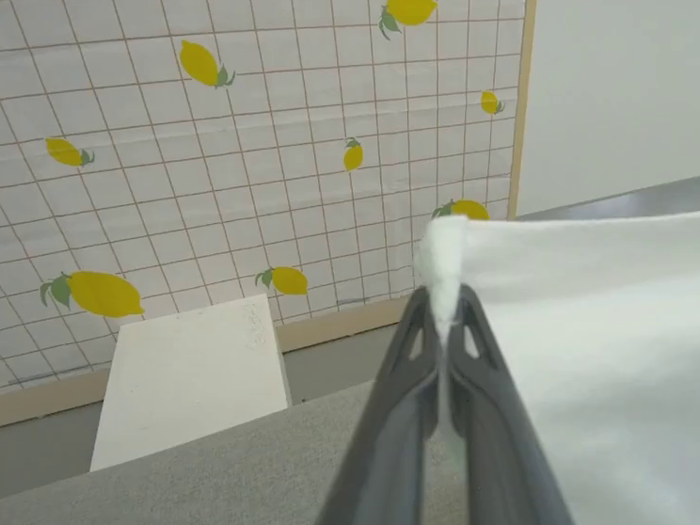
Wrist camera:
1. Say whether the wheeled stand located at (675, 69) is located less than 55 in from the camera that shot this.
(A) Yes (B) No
(A) Yes
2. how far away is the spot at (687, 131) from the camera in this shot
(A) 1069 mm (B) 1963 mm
(A) 1069 mm
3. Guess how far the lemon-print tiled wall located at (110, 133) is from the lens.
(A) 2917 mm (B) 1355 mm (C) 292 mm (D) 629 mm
(D) 629 mm
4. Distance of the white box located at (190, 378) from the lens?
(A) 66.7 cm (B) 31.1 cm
(A) 66.7 cm
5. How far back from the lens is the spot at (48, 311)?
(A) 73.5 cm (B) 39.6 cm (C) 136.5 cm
(A) 73.5 cm
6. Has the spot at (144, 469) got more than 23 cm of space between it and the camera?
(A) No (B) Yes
(B) Yes
